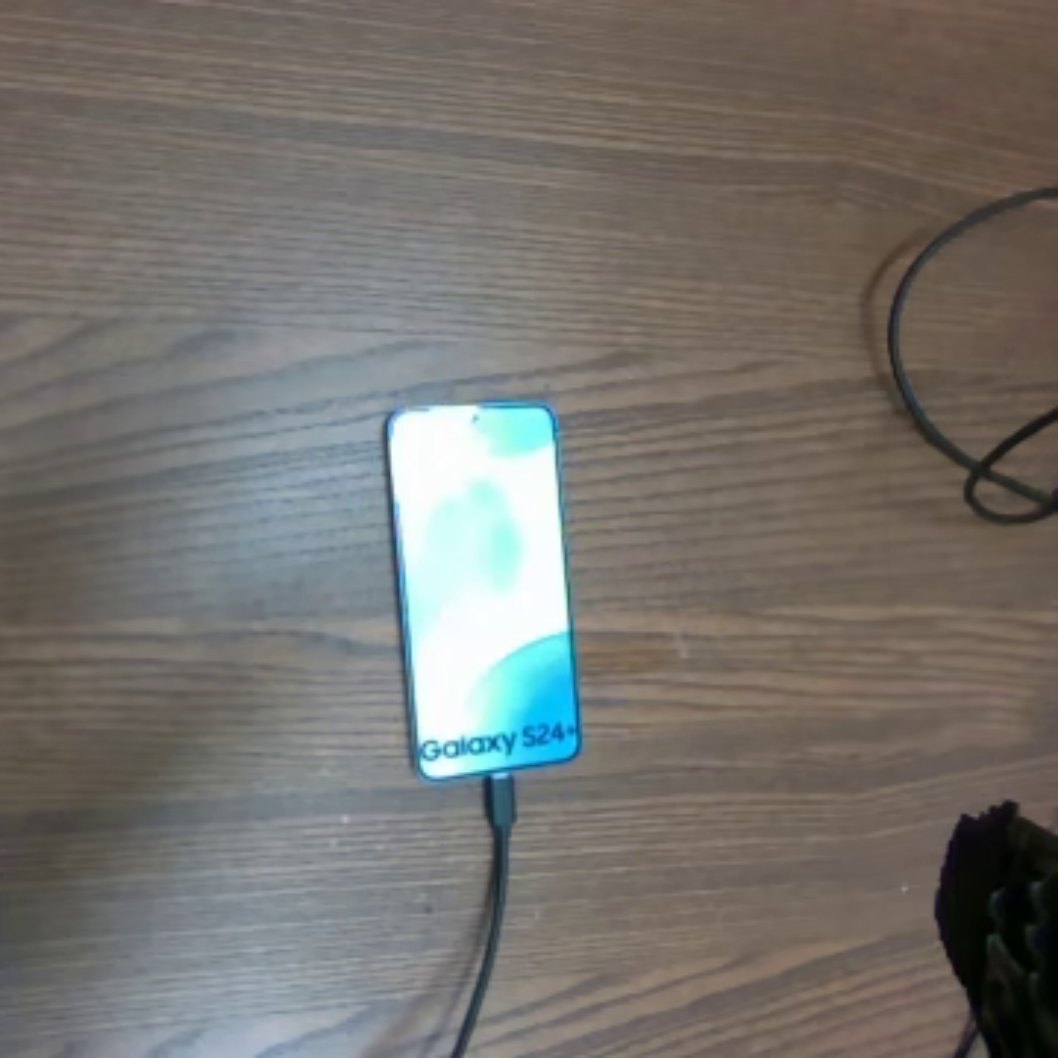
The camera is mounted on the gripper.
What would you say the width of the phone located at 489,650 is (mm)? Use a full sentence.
The breadth of the phone located at 489,650 is about 74mm.
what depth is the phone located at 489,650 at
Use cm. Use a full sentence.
The range from the camera to the phone located at 489,650 is 41.1cm.
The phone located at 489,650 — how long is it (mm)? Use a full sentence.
The estimate for the length of the phone located at 489,650 is 157mm.
